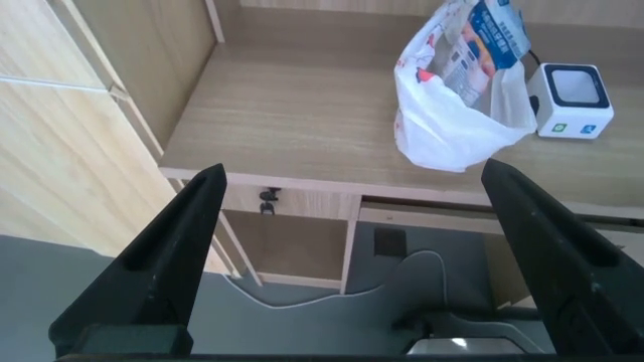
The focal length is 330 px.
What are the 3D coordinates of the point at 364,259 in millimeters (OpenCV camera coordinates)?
(151, 240, 1130)

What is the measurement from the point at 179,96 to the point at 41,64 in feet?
0.630

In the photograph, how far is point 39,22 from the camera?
1.172 feet

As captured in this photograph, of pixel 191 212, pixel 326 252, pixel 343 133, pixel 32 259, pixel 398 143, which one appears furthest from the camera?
pixel 32 259

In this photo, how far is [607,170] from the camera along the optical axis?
1.617ft

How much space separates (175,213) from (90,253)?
133.9 centimetres

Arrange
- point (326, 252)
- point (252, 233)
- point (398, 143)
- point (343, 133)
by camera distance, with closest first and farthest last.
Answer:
point (398, 143) < point (343, 133) < point (252, 233) < point (326, 252)

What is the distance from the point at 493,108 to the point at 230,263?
77.8cm

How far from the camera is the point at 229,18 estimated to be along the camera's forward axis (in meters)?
0.678

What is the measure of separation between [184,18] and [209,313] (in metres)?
0.831

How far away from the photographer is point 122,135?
1.651ft

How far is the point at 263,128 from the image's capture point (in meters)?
0.534

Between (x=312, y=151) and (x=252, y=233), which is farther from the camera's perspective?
(x=252, y=233)

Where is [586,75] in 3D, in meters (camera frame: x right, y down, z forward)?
(0.414, -0.175, 0.517)

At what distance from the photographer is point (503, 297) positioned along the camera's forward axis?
3.233 ft

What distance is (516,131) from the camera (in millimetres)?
445

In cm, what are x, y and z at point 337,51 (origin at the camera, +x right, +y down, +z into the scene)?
(3.5, -26.5, 65.0)

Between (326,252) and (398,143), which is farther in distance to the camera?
(326,252)

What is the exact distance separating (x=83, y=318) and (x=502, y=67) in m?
0.502

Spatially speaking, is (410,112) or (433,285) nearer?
(410,112)

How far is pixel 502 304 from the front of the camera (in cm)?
99.1

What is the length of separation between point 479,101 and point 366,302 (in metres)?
0.726

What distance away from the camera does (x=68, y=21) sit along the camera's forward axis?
1.180 ft
